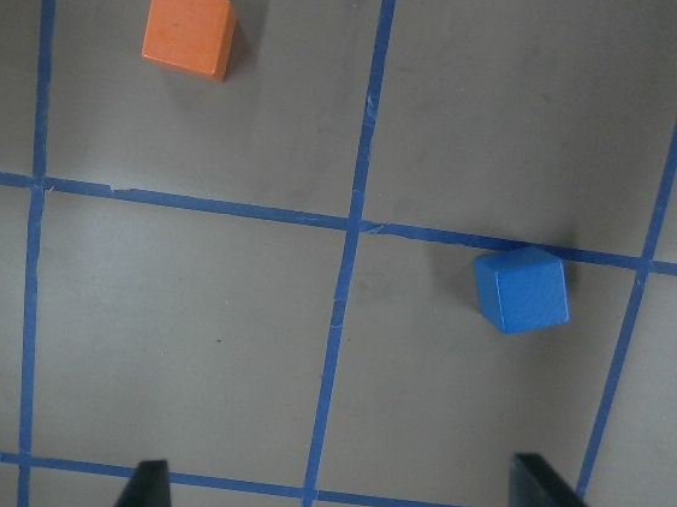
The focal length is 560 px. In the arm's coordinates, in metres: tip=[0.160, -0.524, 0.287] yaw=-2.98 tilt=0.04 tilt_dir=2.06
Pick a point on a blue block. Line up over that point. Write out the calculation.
Blue block: at (521, 282)
Spot straight below the gripper: (305, 286)
Error right in the image ≈ 0.152 m
Error up in the image ≈ 0.008 m
Image right, in the arm's axes = (cos(yaw), sin(yaw)) = (cos(-2.98), sin(-2.98)) = (-0.987, -0.161)
Image up, in the arm's axes = (-sin(yaw), cos(yaw)) = (0.161, -0.987)
Move = error right × image right + error up × image up = 0.152 × (-0.987, -0.161) + 0.008 × (0.161, -0.987) = (-0.149, -0.032) m
Target = tip + move = (0.160, -0.524) + (-0.149, -0.032) = (0.011, -0.556) m
Distance to move = √((-0.149)² + (-0.032)²) = 0.152 m
Already lined up (within 0.02 m)? 0.152 ≥ 0.02, so no
